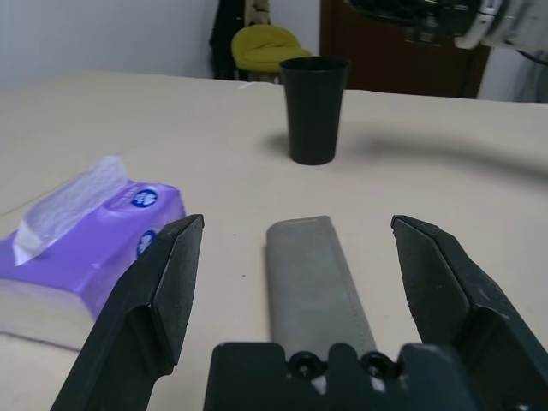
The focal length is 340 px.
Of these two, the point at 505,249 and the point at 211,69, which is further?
the point at 211,69

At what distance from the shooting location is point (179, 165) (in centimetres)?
45.0

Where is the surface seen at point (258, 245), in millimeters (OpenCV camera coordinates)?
(-16, 38, 306)

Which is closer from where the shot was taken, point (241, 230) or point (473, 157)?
point (241, 230)

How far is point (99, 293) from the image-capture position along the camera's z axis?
0.20m

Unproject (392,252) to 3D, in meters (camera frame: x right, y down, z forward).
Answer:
(0.100, 0.042, 0.289)

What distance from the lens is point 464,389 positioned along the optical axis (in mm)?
54

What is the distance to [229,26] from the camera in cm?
218.3

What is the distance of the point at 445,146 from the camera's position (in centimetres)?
45.9

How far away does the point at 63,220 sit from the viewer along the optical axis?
0.745 ft

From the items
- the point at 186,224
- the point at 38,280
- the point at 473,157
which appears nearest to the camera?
the point at 186,224

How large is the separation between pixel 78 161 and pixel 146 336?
482 mm

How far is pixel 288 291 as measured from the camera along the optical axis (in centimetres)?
22.2

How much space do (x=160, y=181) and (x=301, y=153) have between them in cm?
18.0

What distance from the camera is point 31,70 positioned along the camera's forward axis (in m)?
1.25

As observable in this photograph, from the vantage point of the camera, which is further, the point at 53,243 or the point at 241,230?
the point at 241,230

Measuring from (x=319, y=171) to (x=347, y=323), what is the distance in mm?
244

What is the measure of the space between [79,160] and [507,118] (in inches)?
26.00

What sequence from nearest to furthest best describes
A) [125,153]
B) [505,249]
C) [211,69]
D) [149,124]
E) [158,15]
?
[505,249] → [125,153] → [149,124] → [158,15] → [211,69]

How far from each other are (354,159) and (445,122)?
20.7cm

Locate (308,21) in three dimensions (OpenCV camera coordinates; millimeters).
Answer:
(212, -1186, 2189)

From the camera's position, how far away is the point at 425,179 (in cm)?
38.8
